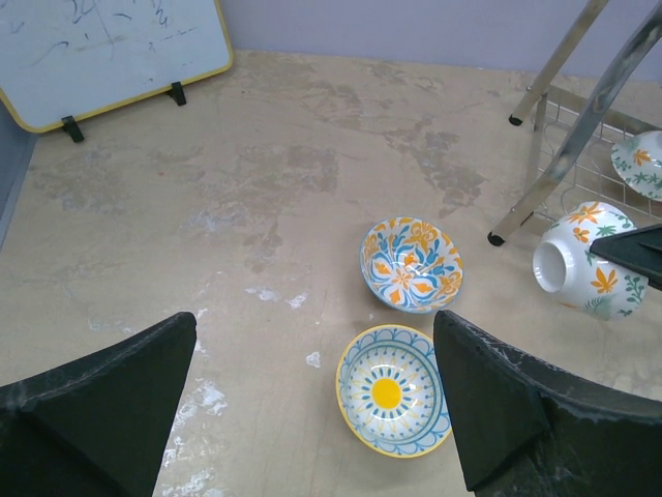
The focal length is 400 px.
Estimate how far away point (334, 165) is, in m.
0.57
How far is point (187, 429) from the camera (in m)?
0.39
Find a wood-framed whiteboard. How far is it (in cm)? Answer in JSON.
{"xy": [81, 59], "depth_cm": 49.4}
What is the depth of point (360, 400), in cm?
41.2
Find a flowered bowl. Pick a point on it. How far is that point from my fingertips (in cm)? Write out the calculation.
Where the fingertips would meet: at (313, 319), depth ≈ 14.8 cm
Flowered bowl: at (391, 403), depth ≈ 41.8 cm
Ahead = object depth - fingertip depth = 41.8 - 14.8 = 27.0 cm
Right of the fingertips ≈ 6.6 cm
Down from the fingertips ≈ 13.3 cm
Distance = √(ahead² + right² + down²) = √(27.0² + 6.6² + 13.3²) = 30.8 cm
